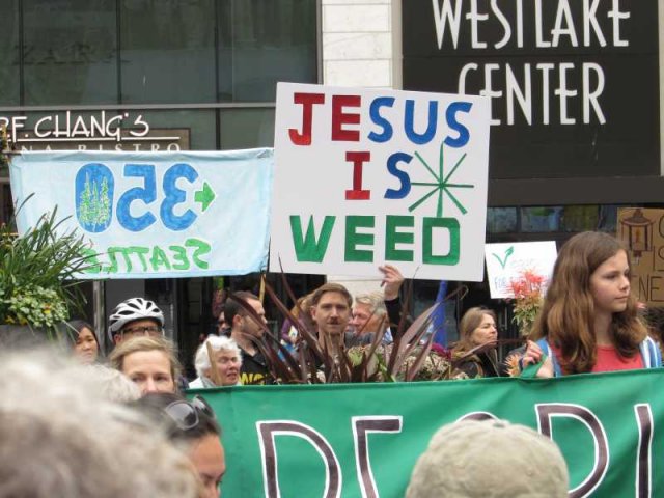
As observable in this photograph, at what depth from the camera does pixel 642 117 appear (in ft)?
110

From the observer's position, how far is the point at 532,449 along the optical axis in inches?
148

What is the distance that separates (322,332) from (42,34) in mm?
23513

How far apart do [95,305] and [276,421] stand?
23.1 meters

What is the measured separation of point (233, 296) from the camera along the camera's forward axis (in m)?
9.26

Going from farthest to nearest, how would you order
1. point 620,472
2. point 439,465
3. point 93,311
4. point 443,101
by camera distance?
point 93,311 > point 443,101 > point 620,472 > point 439,465

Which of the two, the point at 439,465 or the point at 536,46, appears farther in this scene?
the point at 536,46

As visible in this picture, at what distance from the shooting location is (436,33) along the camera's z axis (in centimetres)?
3366

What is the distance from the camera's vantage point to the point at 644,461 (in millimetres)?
8766

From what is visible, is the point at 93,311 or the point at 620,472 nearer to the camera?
the point at 620,472

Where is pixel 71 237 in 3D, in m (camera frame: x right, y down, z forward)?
(-1.06, -0.05, 10.62)

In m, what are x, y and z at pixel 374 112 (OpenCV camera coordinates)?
(0.19, -0.62, 11.80)

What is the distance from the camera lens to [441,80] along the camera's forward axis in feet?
110

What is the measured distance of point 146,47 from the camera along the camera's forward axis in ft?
111

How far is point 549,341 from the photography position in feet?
30.1

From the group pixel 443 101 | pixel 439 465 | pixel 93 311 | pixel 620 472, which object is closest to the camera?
pixel 439 465

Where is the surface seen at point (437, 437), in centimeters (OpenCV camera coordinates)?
(16, 28, 390)

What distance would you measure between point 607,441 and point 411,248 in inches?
107

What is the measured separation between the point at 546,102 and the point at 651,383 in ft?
81.2

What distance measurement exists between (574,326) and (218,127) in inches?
980

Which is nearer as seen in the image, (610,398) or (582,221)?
(610,398)

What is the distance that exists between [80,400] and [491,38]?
1236 inches

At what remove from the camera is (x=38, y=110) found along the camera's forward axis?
109 feet
